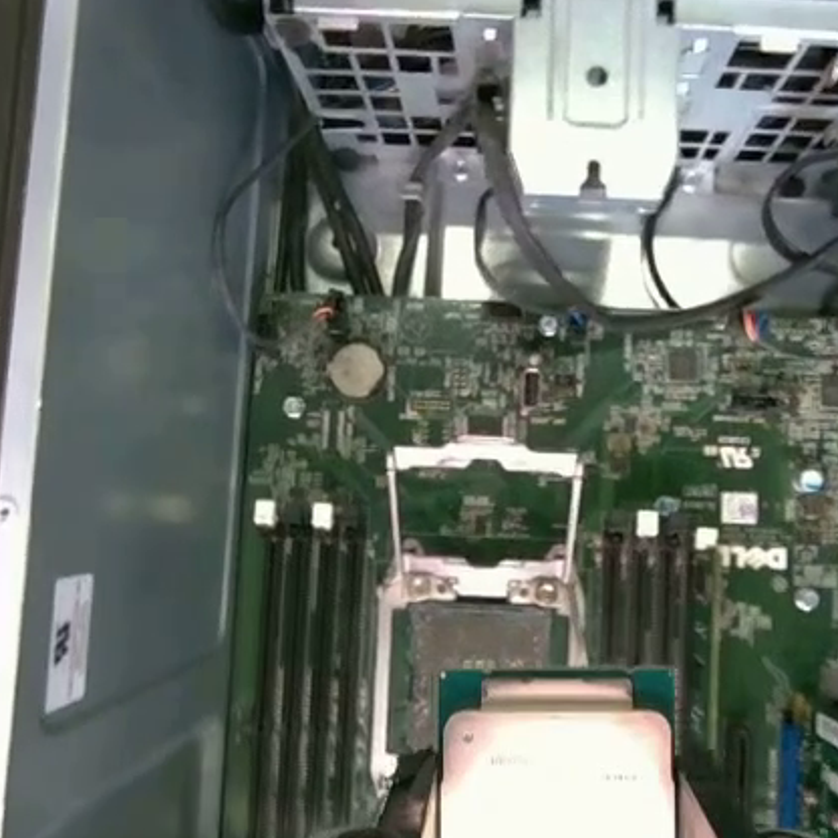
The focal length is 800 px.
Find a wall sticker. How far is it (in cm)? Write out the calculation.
Position in the image: (67, 643)
Edges: (64, 707), (75, 575)
Span in pixels = √((75 − 64)² + (707 − 575)²) = 132 px
True span ≈ 3.1 cm
Distance = focal length × true span / span in pixels = 800 × 3.1 / 132 = 18.8 cm
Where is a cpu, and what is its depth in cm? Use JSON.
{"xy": [556, 798], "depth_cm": 14.4}
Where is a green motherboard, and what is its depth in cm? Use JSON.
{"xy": [474, 373], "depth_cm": 30.3}
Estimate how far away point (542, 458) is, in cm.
25.2
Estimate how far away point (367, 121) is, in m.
0.297
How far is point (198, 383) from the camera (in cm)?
25.5
